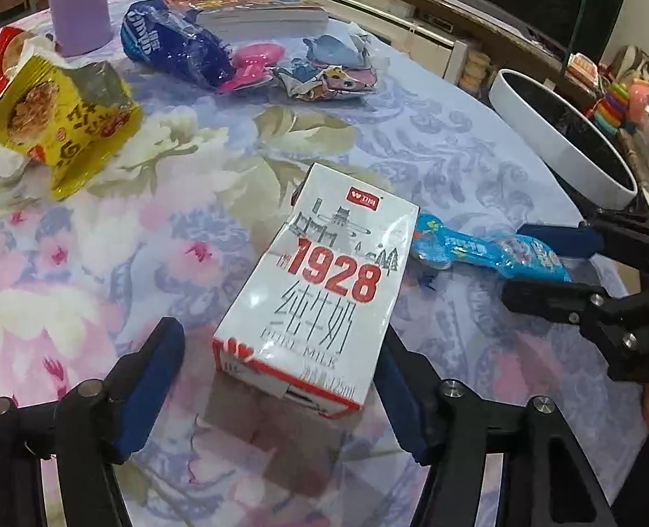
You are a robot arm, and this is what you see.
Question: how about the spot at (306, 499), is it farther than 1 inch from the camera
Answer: Yep.

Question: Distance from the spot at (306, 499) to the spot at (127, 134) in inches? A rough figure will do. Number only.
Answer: 7

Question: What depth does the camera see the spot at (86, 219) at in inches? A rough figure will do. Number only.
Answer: 5

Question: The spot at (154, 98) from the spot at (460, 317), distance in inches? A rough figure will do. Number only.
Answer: 9

